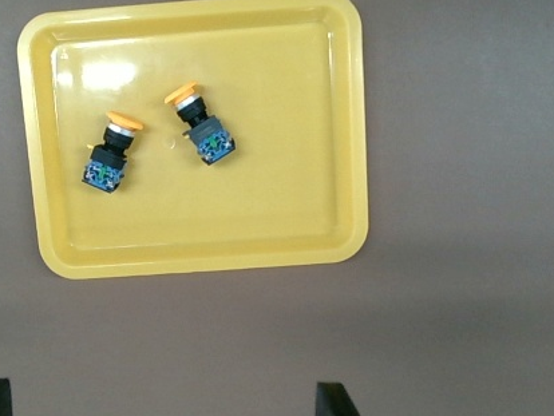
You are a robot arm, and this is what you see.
Let me know whether the yellow tray at (274,62) exceeds 200 millimetres in width.
1) No 2) Yes
Answer: 2)
Give me the direct distance from the yellow tray at (274,62) to the yellow-orange cap at (186,90).
1) 56 millimetres 2) 100 millimetres
Answer: 2)
Estimate the camera's range to the yellow tray at (274,62).
1) 122 millimetres 2) 59 millimetres 3) 254 millimetres 4) 527 millimetres
Answer: 4)
